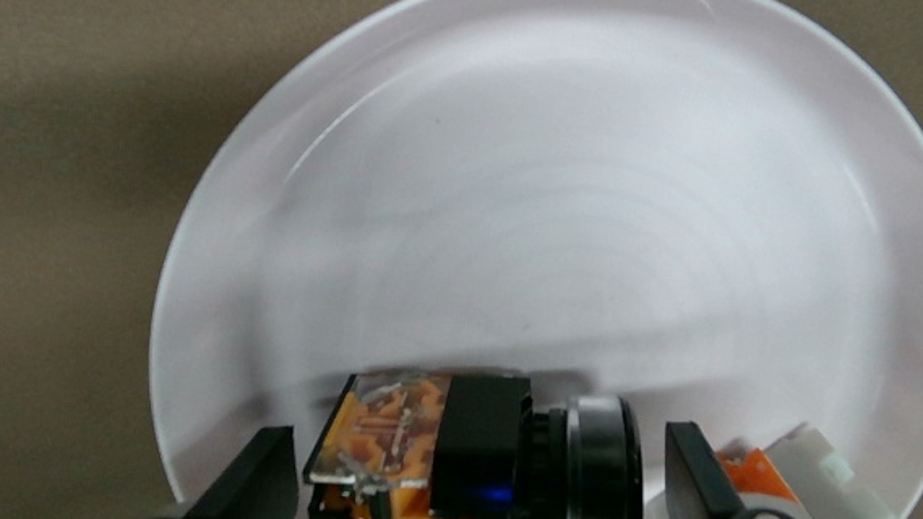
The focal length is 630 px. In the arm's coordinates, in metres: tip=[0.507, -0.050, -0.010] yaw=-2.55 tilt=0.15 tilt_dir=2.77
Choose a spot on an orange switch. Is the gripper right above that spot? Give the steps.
Orange switch: at (437, 474)
Spot straight below the gripper: (479, 435)
Error right in the picture ≈ -0.009 m
Error up in the picture ≈ 0.017 m (measured parallel to the ground, though from here the point appears below the landing spot)
Picture right, in the arm's axes = (cos(yaw), sin(yaw)) = (cos(-2.55), sin(-2.55)) = (-0.830, -0.558)
Picture up, in the arm's axes = (-sin(yaw), cos(yaw)) = (0.558, -0.830)
Move = error right × picture right + error up × picture up = -0.009 × (-0.830, -0.558) + 0.017 × (0.558, -0.830) = (0.017, -0.009) m
Goal = tip + move = (0.507, -0.050) + (0.017, -0.009) = (0.524, -0.059) m
Distance to move = √(0.017² + (-0.009)²) = 0.019 m
Lined up (within 0.02 m)? 0.019 < 0.02, so yes
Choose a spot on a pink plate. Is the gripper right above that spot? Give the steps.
Pink plate: at (568, 140)
Spot straight below the gripper: (479, 435)
Error right in the picture ≈ 0.022 m
Error up in the picture ≈ 0.078 m
Picture right, in the arm's axes = (cos(yaw), sin(yaw)) = (cos(-2.55), sin(-2.55)) = (-0.830, -0.558)
Picture up, in the arm's axes = (-sin(yaw), cos(yaw)) = (0.558, -0.830)
Move = error right × picture right + error up × picture up = 0.022 × (-0.830, -0.558) + 0.078 × (0.558, -0.830) = (0.025, -0.077) m
Goal = tip + move = (0.507, -0.050) + (0.025, -0.077) = (0.532, -0.127) m
Distance to move = √(0.025² + (-0.077)²) = 0.081 m
Lined up (within 0.02 m)? 0.081 ≥ 0.02, so no
